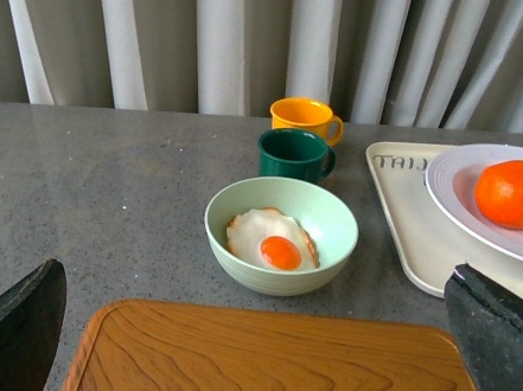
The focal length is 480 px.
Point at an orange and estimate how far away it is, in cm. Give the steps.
Position in the image: (516, 193)
Endpoints: (517, 160), (517, 229)
Apparent size = 229 − 160 = 69 px
Real size ≈ 7.0 cm
Distance from the camera = focal length × real size ÷ apparent size = 480 × 7.0 ÷ 69 = 48.7 cm
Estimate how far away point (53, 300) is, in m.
0.093
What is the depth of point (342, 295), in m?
0.405
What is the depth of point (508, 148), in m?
0.569
